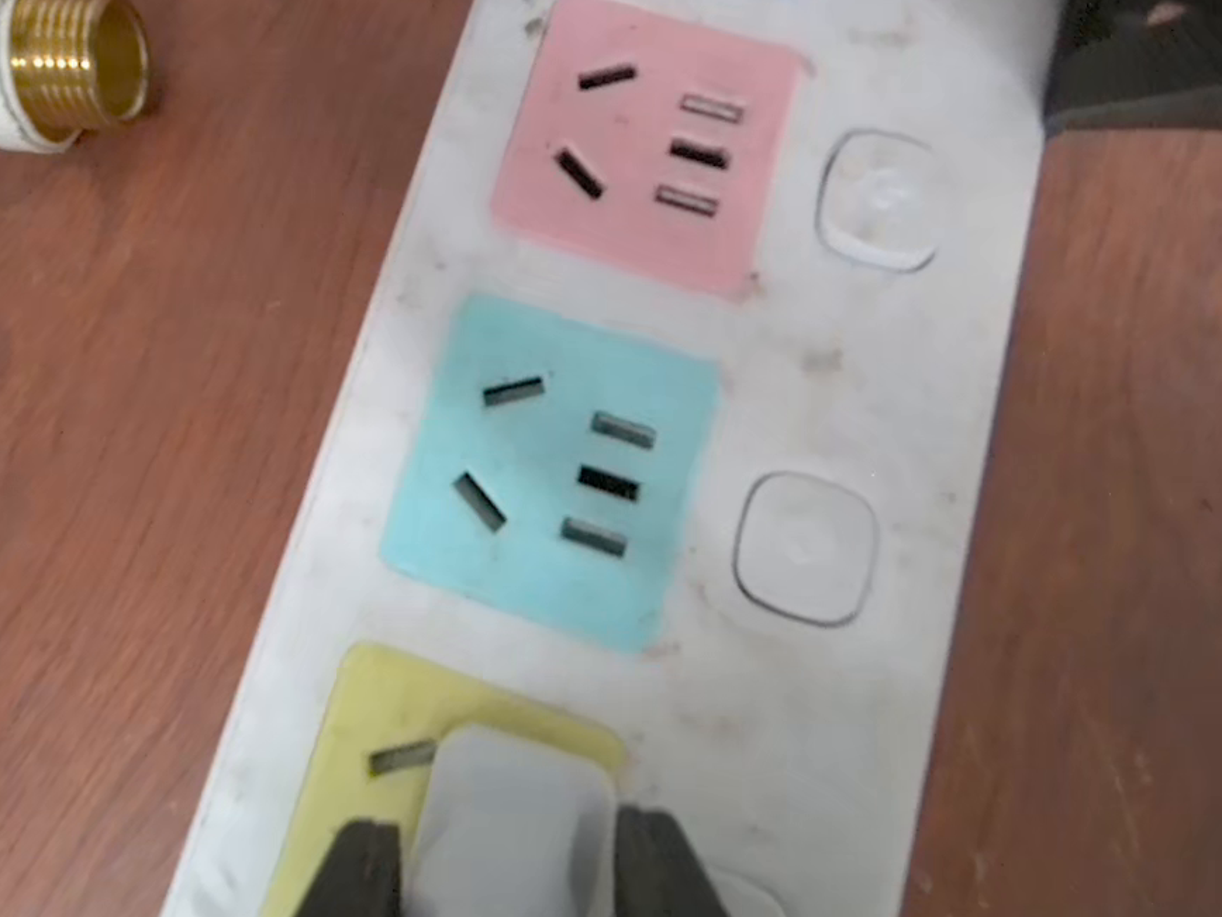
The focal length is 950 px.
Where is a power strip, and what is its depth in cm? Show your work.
Position in the image: (651, 461)
Edges: (330, 423), (951, 634)
Span in pixels = √((951 − 330)² + (634 − 423)²) = 656 px
Physical span ≈ 7.6 cm
Distance = focal length × physical span / span in pixels = 950 × 7.6 / 656 = 11.0 cm
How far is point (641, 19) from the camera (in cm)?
12.7
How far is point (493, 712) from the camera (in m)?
0.106
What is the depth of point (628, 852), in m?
0.086
